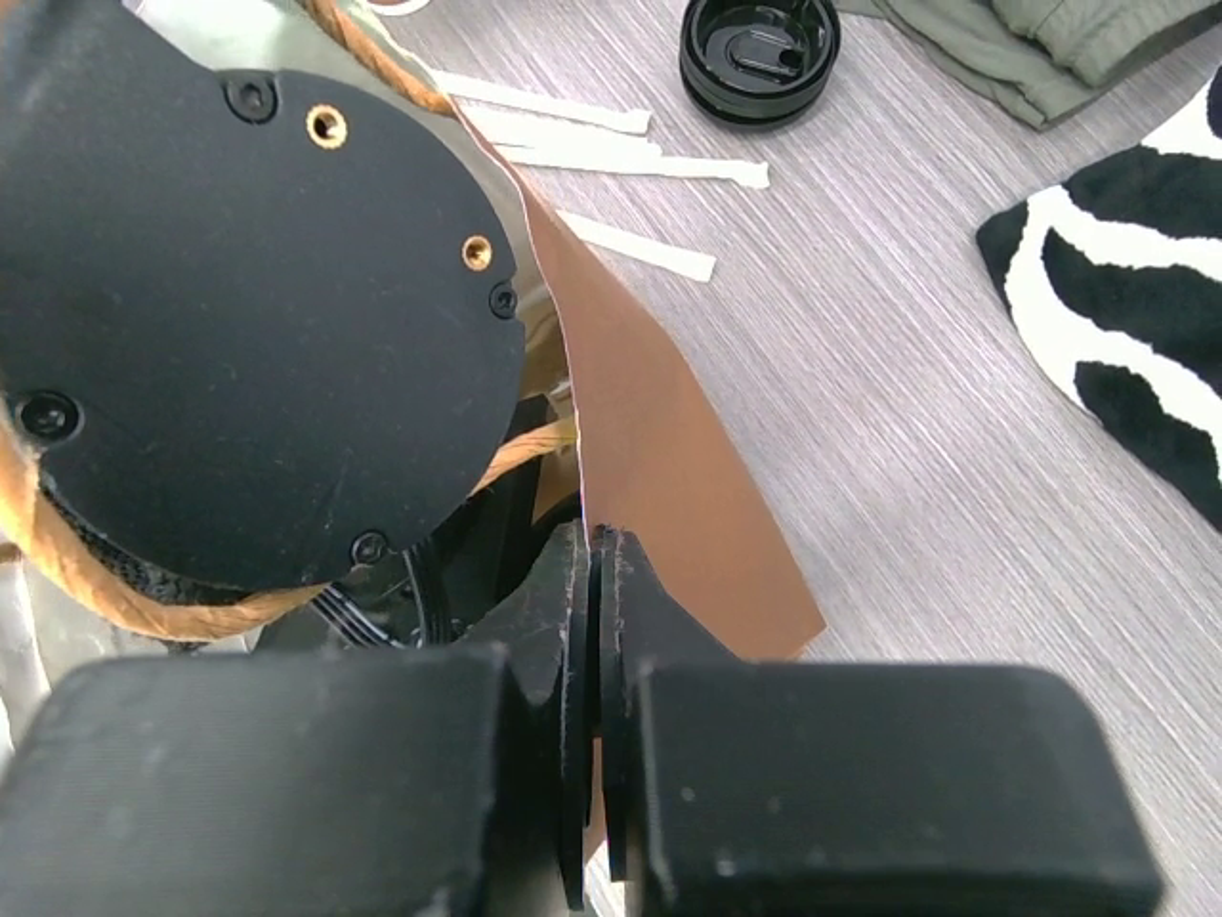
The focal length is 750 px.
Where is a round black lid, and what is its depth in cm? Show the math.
Location: (757, 58)
Edges: (680, 63), (833, 63)
Size in pixels = 833 - 680 = 153 px
True size ~ 8.5 cm
Depth = focal length * true size / size in pixels = 750 * 8.5 / 153 = 41.7 cm
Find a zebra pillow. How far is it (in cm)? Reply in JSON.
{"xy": [1104, 262], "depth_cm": 37.8}
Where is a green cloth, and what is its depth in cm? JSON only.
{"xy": [1041, 58], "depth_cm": 41.9}
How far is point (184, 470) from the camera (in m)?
0.10
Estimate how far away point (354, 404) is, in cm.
11.2
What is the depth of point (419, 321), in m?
0.12
